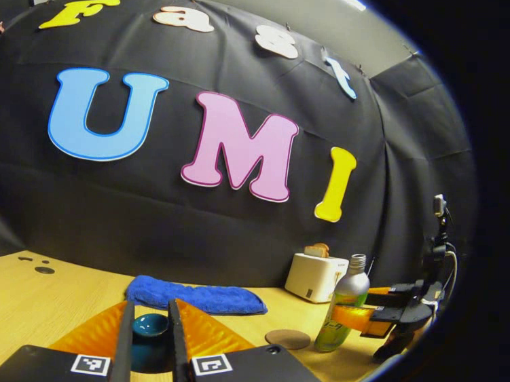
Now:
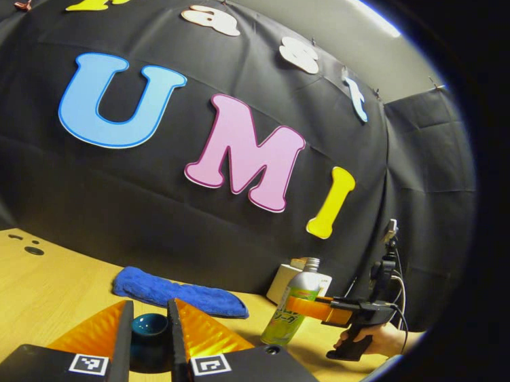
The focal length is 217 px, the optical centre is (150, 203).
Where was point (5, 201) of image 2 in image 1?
[10, 226]
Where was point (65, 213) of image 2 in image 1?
[70, 229]
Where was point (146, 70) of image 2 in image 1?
[127, 78]
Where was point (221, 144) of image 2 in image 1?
[214, 141]
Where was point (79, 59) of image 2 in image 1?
[60, 76]
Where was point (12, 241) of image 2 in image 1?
[22, 263]
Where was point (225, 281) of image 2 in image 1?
[240, 279]
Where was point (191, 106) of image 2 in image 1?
[177, 107]
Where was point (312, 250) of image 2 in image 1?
[325, 235]
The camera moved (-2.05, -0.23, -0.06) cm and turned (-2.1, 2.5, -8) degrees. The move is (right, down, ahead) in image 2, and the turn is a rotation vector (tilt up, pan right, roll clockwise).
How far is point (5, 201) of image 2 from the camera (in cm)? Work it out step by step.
Same point in image 1: (10, 226)
Lens distortion: too large to triangulate
Depth by eye ≈ 53.9 cm
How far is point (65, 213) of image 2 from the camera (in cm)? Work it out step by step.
Same point in image 1: (70, 229)
Lens distortion: too large to triangulate
Depth by eye ≈ 56.5 cm
